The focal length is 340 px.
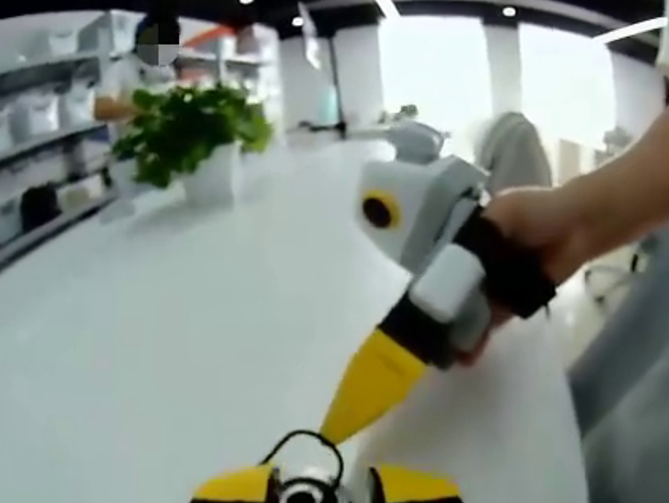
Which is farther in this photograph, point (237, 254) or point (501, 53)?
point (501, 53)

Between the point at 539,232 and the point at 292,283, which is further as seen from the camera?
the point at 292,283

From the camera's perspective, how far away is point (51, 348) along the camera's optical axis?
10.33 inches

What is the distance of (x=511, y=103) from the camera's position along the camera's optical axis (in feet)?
13.951

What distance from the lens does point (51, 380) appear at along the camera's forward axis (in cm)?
21.5

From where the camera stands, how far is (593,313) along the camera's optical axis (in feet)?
4.741

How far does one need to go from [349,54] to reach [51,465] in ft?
18.741

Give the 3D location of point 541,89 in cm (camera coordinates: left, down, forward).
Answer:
(-307.5, -257.2, 395.3)

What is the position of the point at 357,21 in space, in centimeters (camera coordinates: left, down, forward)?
(-41.0, -372.4, 447.9)

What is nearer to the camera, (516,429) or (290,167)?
(516,429)

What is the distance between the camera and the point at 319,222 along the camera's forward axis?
0.513 m

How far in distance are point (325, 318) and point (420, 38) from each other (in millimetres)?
5429

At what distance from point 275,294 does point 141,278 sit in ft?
0.699

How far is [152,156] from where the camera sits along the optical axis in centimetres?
64.0

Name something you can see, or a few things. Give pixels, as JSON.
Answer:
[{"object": "thin black rubber ring", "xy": [298, 445]}]

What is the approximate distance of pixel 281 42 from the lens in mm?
4632

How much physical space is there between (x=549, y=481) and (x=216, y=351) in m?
0.249

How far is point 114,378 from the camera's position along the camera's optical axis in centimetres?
21.8
